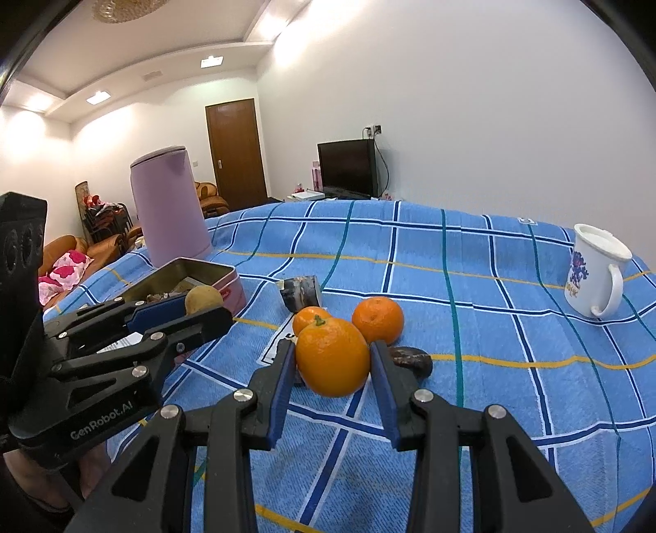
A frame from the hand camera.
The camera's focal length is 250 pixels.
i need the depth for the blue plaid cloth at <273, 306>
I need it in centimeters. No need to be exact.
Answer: 29 cm
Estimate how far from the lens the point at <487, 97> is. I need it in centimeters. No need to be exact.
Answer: 84 cm
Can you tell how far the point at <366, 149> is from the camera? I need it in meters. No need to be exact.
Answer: 1.63 m
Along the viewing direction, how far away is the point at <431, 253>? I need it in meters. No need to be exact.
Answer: 0.35 m
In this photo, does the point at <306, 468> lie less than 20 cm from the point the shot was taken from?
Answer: yes
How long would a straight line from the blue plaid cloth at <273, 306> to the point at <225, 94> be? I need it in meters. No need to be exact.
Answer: 4.74 m
